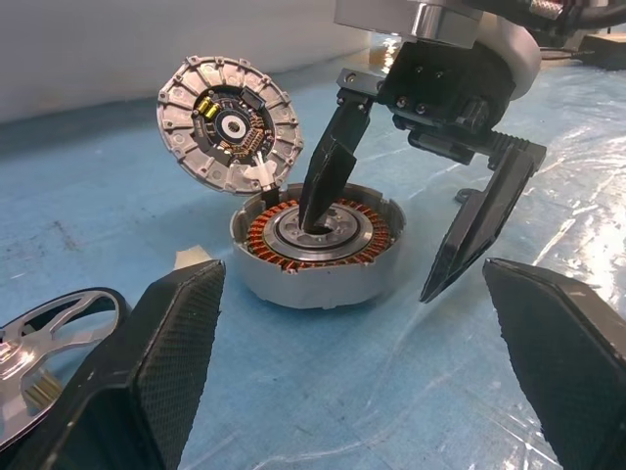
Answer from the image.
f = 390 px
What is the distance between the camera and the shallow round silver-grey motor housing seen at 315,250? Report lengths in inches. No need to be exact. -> 8 in
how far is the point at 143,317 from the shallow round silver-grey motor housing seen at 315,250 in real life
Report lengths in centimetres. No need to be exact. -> 12 cm
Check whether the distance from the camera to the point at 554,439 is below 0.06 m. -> No
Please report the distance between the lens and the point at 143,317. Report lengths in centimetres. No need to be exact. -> 7 cm
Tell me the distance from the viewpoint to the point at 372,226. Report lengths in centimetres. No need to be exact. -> 21 cm
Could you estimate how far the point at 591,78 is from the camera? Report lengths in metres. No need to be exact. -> 0.67 m
